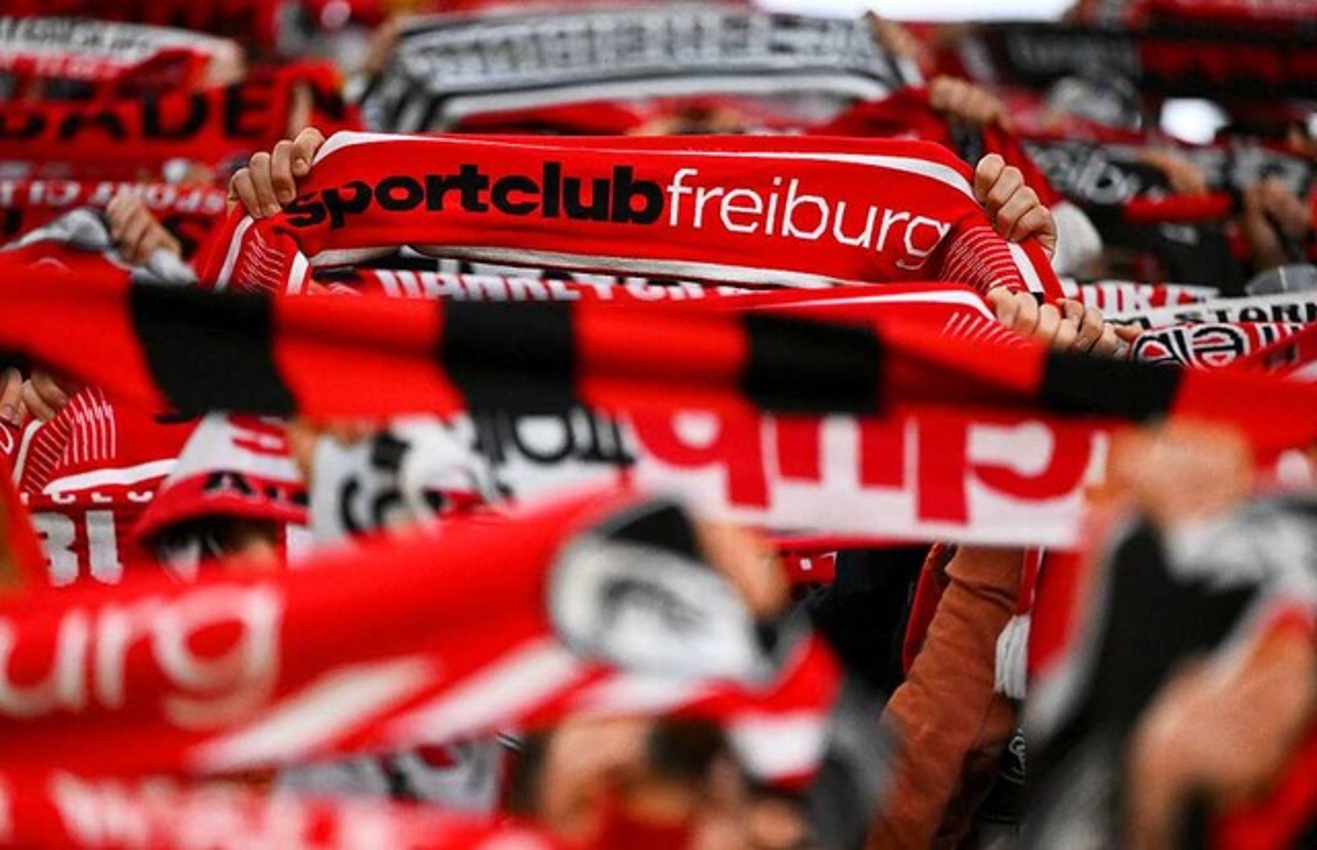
I'm checking: the red and white scarf near (647, 208) further than 5 m from the camera? Answer: no
Figure out the depth difference between the spot at pixel (1003, 188) and the closer spot at pixel (655, 474) Answer: That's about 0.7 m.
Depth to the spot at pixel (1013, 375), please. Answer: 2.7 m or so.
Give the depth of the spot at pixel (324, 392) relative to the camera. Answer: 2.7 m, roughly.
